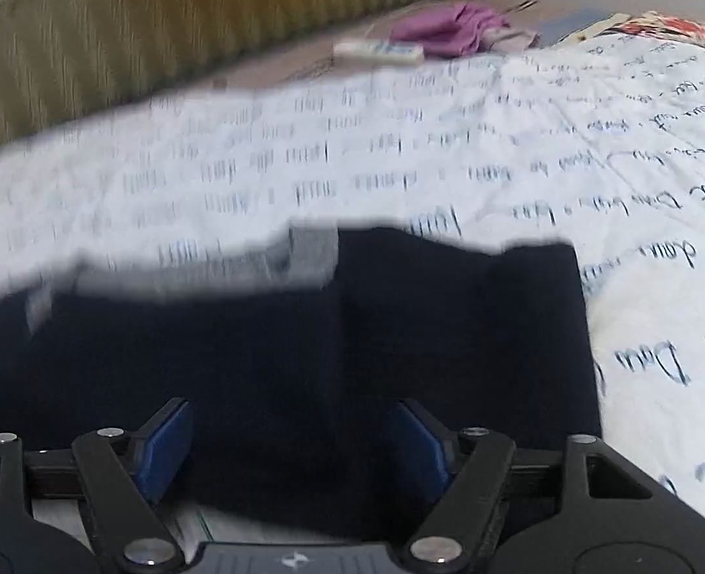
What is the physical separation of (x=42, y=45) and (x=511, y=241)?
2.997ft

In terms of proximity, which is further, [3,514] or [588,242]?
[588,242]

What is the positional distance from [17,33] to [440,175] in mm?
850

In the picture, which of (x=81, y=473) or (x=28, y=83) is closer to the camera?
(x=81, y=473)

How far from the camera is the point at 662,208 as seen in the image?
0.283 meters

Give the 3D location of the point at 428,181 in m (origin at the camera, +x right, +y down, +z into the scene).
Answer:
(0.056, -0.076, 0.347)

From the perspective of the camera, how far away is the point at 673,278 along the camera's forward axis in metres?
0.229

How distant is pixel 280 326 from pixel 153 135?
0.416 metres

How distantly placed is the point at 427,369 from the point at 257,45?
110.5cm

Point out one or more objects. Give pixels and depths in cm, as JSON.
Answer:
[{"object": "navy cloth", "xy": [233, 347], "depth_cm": 20.7}]

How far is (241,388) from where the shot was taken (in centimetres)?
18.9

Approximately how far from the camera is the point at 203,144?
47.3 cm

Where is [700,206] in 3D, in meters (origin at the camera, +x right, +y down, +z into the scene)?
(0.247, -0.056, 0.276)

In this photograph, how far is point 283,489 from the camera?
0.166 m

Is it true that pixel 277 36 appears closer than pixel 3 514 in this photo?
No

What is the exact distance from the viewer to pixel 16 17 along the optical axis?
0.652 metres

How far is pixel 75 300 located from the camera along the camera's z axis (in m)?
0.255

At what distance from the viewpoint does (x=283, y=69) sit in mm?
919
